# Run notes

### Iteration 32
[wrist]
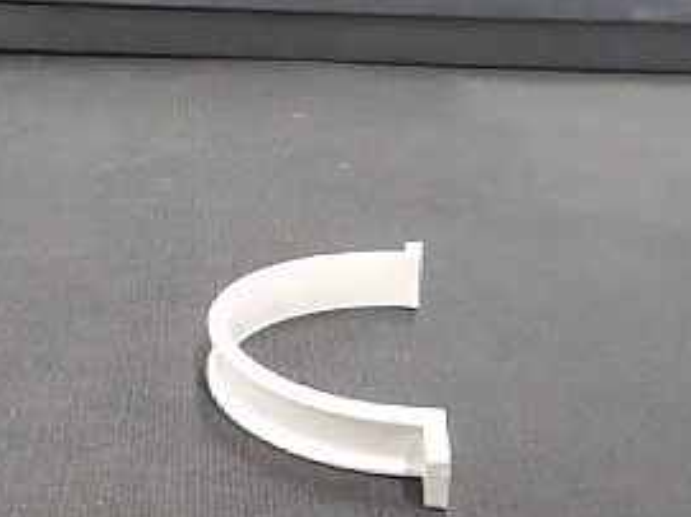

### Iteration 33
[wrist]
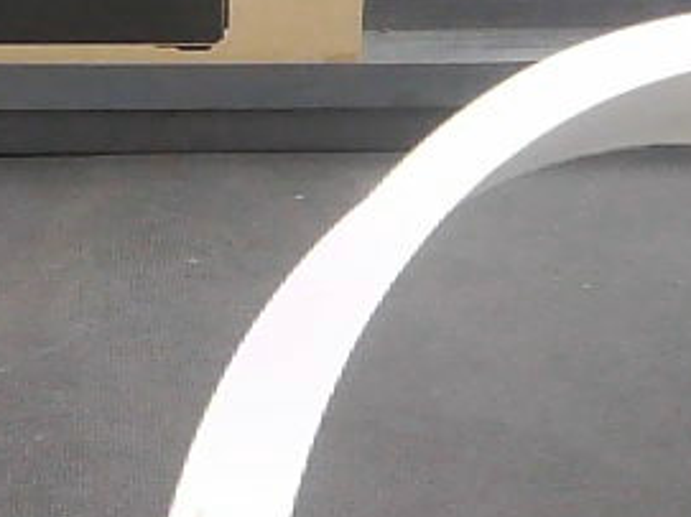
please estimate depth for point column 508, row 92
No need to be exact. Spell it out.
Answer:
Fourteen centimetres
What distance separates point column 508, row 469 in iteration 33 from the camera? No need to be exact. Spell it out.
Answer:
Sixty-five centimetres
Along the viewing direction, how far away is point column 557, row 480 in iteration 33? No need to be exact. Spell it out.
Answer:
Sixty-five centimetres
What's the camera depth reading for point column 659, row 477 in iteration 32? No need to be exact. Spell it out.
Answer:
Forty-seven centimetres
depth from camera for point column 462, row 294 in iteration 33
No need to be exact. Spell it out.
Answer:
Eighty-one centimetres
